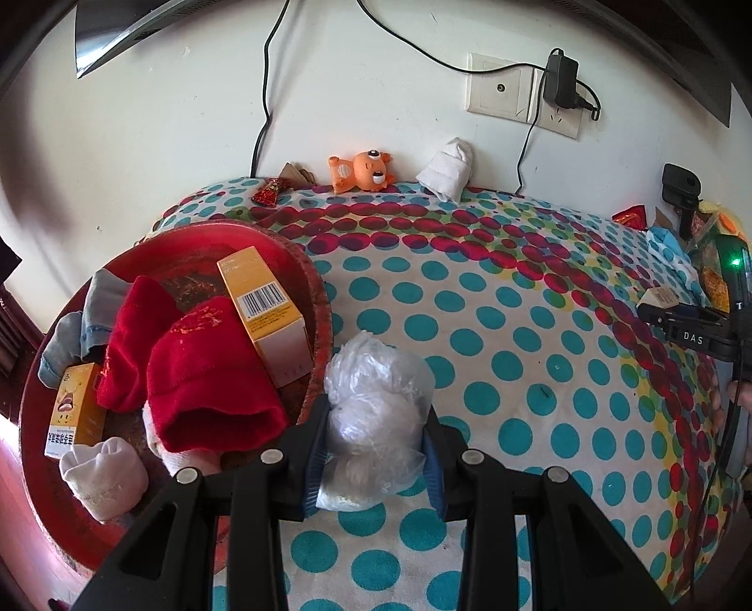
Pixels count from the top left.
Hit the polka-dot cloth at (513, 295) from its left side, as seen in the image: would it move toward the picture's middle? Answer: no
If the robot shifts sideways to the camera's right, does it go toward or away from the round red tray at (181, 257)? Answer: away from
